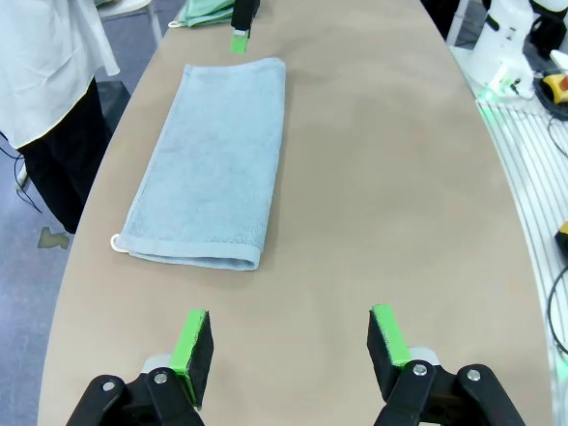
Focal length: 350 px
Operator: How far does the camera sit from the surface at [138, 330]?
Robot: 34.1 centimeters.
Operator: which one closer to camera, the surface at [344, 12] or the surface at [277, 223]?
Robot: The surface at [277, 223].
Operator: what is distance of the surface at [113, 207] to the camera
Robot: 42.6 centimeters.
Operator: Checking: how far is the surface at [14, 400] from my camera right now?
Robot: 100.6 centimeters.
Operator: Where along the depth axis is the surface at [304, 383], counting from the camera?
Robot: 31.5 centimeters.
